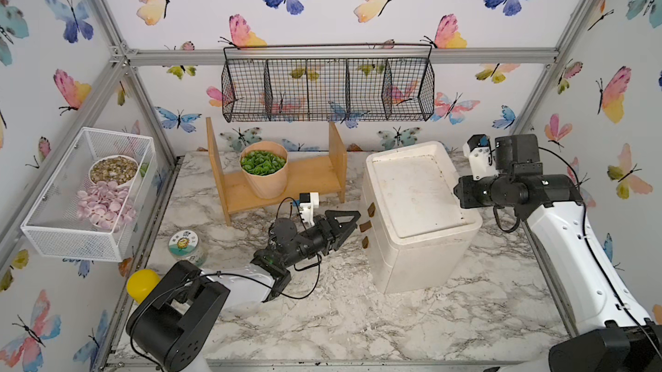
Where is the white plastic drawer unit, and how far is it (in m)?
(421, 239), 0.731 m
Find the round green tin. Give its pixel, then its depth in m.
(183, 243), 0.921 m
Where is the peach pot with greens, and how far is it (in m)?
(264, 164), 0.938 m
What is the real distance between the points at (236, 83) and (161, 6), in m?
0.251
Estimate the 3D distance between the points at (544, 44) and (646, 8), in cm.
24.2
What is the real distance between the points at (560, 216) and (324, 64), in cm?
68.5
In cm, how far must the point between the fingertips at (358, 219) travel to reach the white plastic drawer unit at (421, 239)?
14.9
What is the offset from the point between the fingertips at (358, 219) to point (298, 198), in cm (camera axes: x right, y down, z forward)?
-13.8, -4.9, 0.5
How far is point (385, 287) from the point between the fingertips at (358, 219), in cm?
22.5
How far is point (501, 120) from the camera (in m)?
1.147
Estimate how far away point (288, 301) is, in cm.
91.0
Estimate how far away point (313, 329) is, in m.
0.864
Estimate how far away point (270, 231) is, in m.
0.679
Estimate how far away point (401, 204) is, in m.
0.806
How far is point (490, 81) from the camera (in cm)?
103.7
